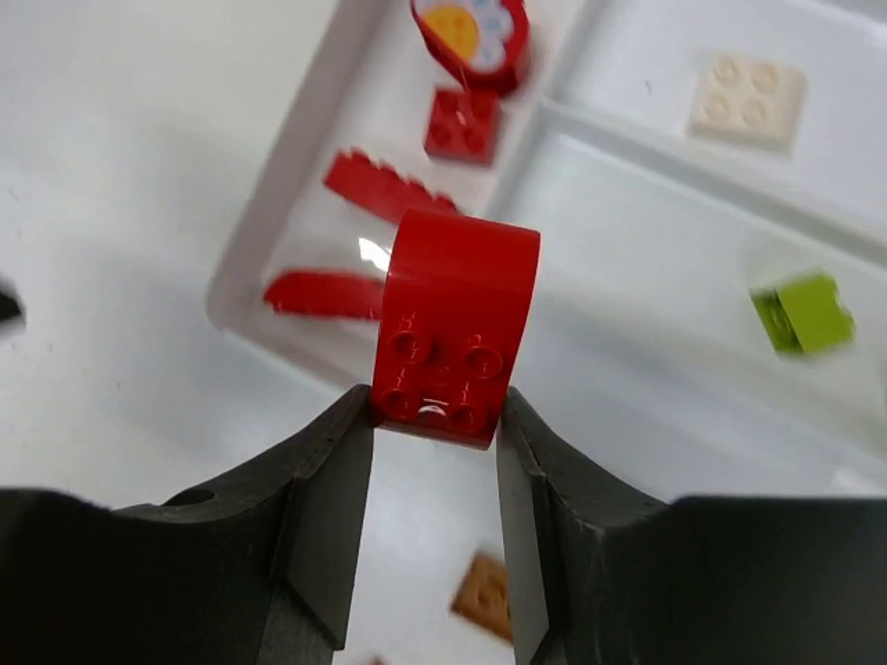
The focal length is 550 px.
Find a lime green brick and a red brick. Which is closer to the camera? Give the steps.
Lime green brick: at (804, 312), depth ≈ 22.3 cm
Red brick: at (453, 317), depth ≈ 12.2 cm
Depths: 12.2 < 22.3
Answer: red brick
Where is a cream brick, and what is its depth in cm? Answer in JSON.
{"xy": [747, 100], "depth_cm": 23.9}
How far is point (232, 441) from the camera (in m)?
0.30
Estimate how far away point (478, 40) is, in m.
0.25
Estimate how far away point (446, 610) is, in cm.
28.4
